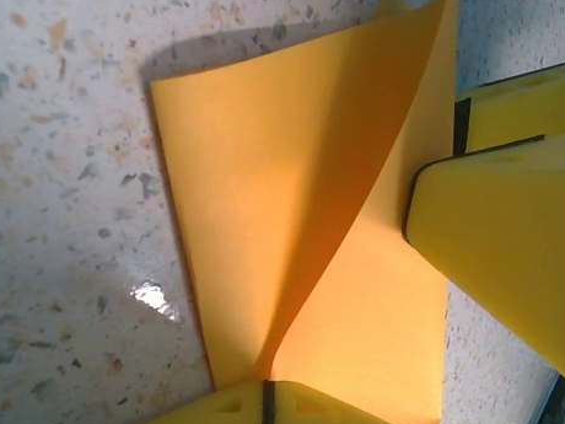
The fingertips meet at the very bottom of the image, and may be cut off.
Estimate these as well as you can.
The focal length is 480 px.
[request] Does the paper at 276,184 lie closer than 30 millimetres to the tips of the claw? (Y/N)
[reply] N
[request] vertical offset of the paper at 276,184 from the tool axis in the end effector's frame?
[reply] up: 43 millimetres
